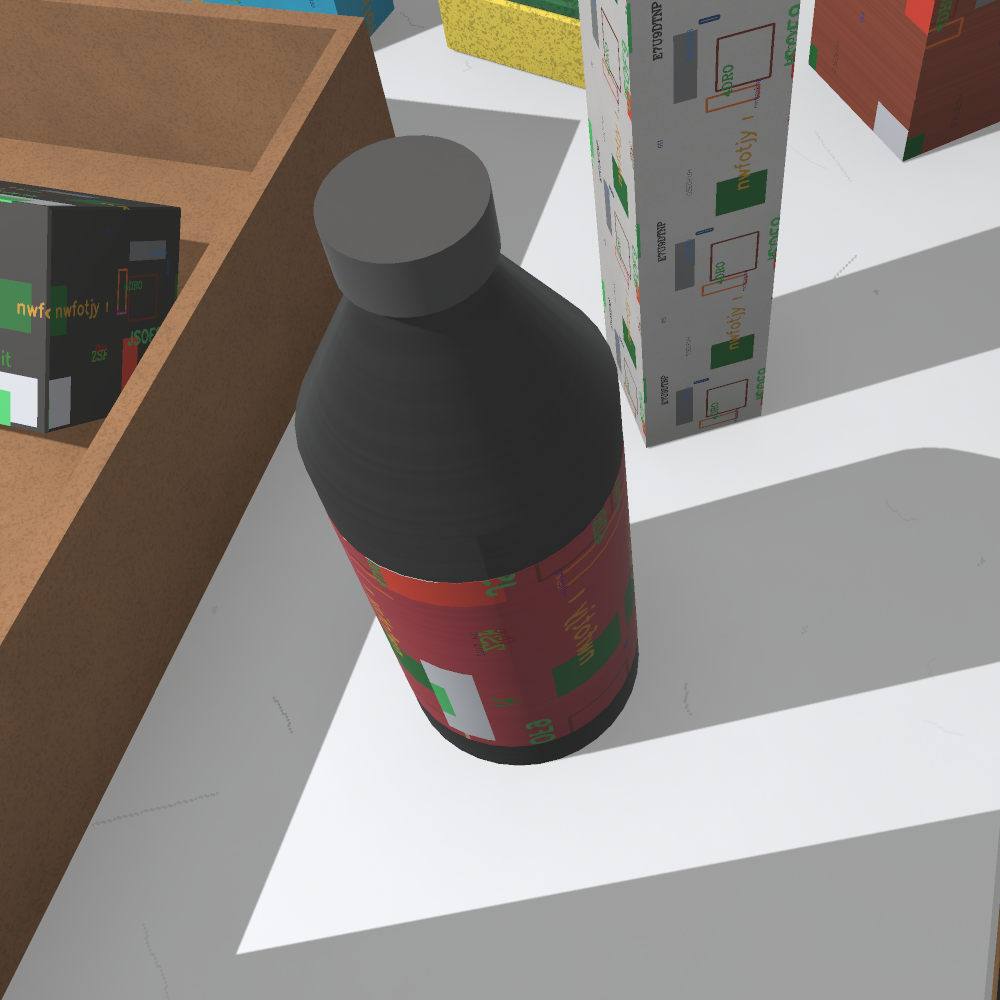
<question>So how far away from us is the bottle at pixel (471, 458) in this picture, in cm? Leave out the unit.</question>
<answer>21.6</answer>
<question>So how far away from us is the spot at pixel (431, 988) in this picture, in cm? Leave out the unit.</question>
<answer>30.0</answer>
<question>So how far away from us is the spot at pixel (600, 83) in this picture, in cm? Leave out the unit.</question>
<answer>29.2</answer>
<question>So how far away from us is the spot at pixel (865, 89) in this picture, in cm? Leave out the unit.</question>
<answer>43.5</answer>
